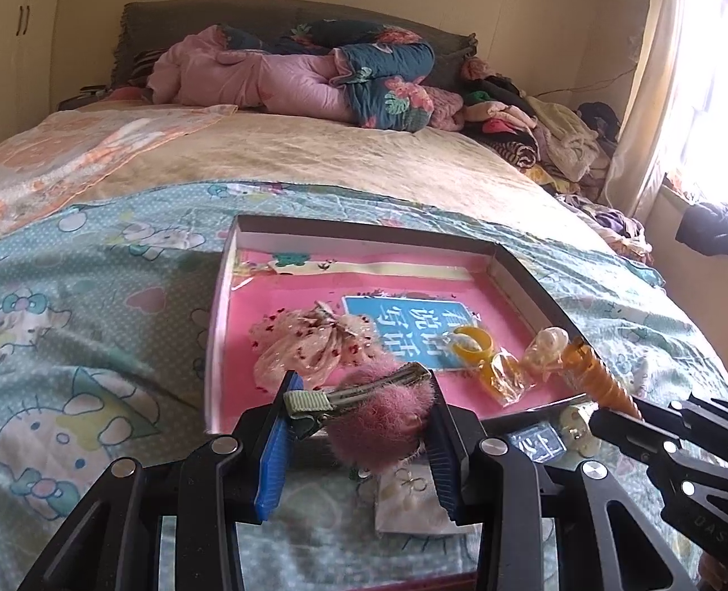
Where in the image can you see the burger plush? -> I can't answer that: there isn't a burger plush in the photo.
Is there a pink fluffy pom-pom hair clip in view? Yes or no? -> yes
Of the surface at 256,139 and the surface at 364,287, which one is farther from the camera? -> the surface at 256,139
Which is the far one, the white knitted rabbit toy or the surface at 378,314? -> I can't tell, because I don't see any white knitted rabbit toy.
